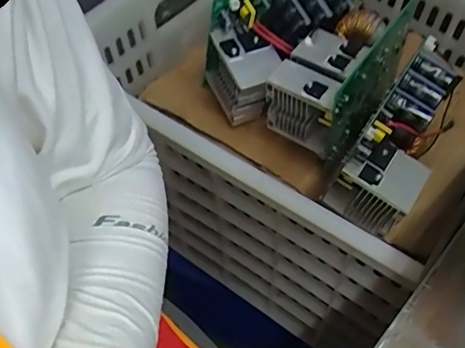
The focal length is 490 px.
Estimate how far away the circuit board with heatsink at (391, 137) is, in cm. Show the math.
Edge pixels: (450, 65), (354, 223)
Physical size ≈ 17.9 cm
Size in pixels = √((450 − 354)² + (223 − 65)²) = 185 px
Depth = focal length × physical size ÷ size in pixels = 490 × 17.9 ÷ 185 = 47.4 cm
